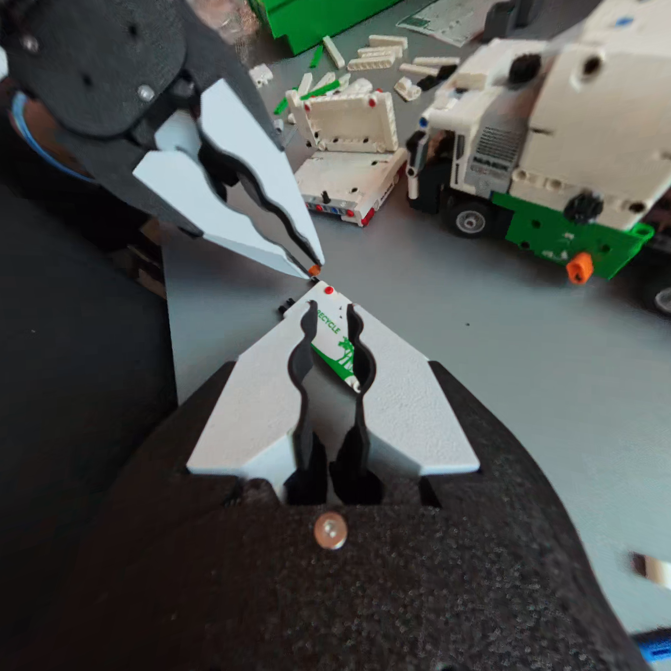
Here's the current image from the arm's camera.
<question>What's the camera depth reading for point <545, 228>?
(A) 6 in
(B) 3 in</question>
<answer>A</answer>
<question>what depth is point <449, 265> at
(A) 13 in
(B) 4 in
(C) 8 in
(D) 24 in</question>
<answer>C</answer>
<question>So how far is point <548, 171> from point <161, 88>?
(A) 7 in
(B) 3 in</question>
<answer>A</answer>
